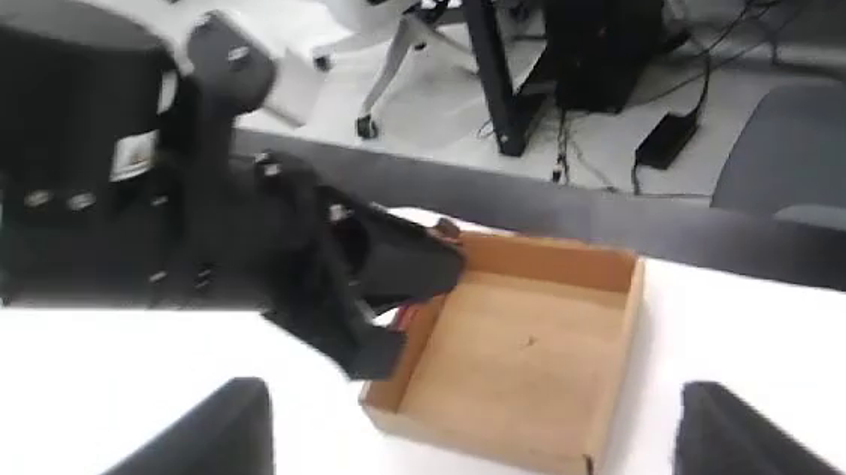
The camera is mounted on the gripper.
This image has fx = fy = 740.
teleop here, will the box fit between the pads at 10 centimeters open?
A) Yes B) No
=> B
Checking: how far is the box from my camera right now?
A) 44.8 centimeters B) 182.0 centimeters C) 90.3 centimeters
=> A
